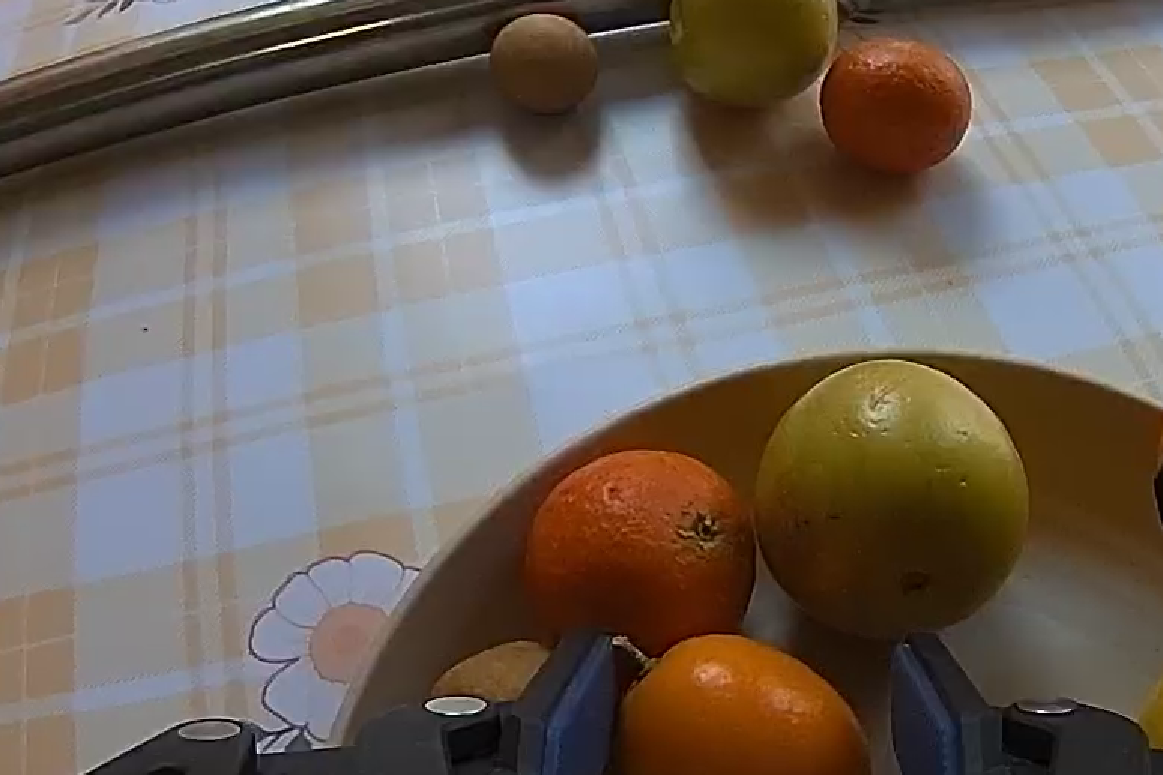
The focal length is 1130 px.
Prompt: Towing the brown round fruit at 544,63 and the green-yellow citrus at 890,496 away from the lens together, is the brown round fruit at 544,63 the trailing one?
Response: no

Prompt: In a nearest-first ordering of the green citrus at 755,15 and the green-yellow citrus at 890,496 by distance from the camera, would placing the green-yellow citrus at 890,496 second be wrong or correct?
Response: wrong

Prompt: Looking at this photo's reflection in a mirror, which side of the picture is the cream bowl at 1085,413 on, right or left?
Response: left

